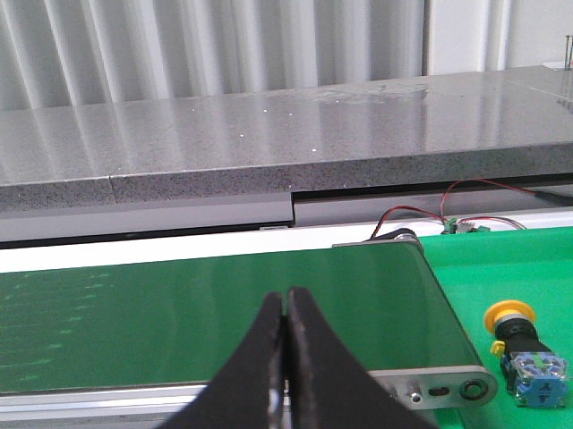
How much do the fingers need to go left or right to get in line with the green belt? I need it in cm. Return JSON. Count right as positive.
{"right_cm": -5}
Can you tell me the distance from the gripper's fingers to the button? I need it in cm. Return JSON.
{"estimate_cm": 27}
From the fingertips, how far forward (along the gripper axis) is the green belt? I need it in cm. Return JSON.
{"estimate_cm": 18}
